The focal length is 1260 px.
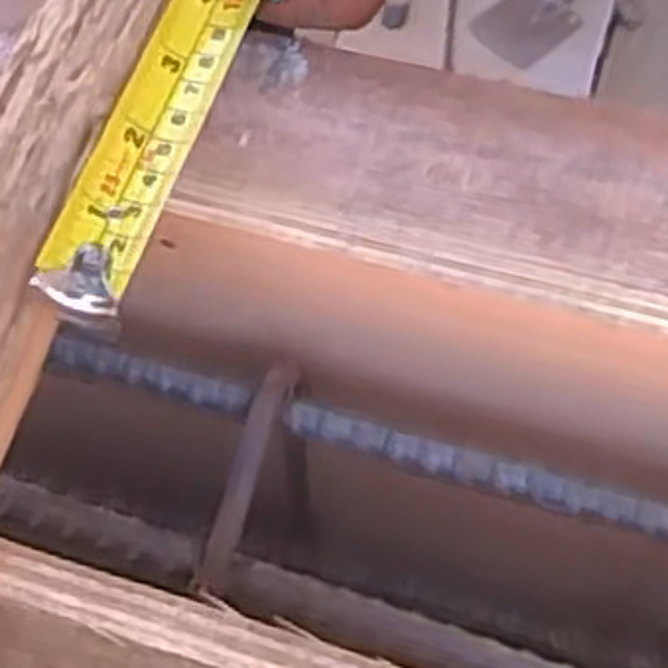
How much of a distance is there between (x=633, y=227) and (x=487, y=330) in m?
0.05

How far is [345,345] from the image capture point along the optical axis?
37.7 centimetres

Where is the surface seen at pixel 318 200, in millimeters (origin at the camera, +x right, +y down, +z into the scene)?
(-4, -36, 340)

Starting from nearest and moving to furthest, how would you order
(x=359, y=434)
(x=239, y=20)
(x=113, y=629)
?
(x=113, y=629), (x=239, y=20), (x=359, y=434)

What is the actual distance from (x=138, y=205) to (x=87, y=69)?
0.06 m

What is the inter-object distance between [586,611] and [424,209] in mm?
239

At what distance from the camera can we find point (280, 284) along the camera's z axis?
354 mm

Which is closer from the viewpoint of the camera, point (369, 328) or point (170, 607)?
point (170, 607)

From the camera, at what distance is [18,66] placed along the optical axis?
341 millimetres

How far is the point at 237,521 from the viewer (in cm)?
34.0

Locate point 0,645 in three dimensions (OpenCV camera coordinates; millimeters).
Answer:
(-75, 69, 286)

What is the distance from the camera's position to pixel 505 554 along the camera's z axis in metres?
0.51

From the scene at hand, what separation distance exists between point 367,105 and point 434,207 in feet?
0.13

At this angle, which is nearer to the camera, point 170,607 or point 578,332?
point 170,607

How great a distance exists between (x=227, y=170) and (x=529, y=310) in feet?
0.29

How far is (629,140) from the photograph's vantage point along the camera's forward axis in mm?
351

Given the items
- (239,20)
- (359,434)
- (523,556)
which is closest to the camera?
(239,20)

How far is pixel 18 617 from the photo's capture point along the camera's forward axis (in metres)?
0.29

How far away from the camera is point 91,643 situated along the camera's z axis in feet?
0.93

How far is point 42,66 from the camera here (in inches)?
13.22

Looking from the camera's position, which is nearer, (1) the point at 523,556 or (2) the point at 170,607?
(2) the point at 170,607

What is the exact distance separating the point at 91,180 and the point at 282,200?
62 mm

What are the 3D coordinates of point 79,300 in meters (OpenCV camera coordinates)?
(-0.057, -0.007, 0.280)
